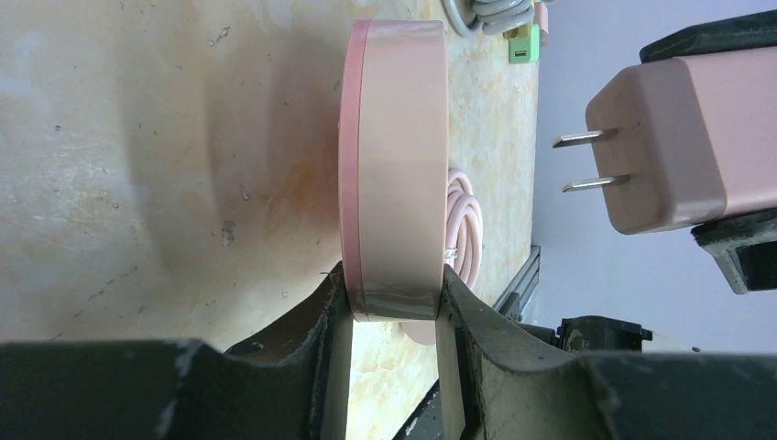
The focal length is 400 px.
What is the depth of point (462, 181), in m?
0.340
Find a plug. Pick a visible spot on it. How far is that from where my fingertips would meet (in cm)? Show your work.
Where the fingertips would meet: pixel (394, 271), depth ≈ 14.9 cm
Plug: pixel (681, 137), depth ≈ 9.0 cm
Ahead = object depth - fingertip depth = 9.0 - 14.9 = -5.9 cm
Right of the fingertips ≈ 6.6 cm
Down from the fingertips ≈ -3.8 cm
Straight-line distance = √(ahead² + right² + down²) = √((-5.9)² + 6.6² + (-3.8)²) = 9.6 cm
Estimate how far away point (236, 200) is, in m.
0.138
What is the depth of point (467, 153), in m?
0.351
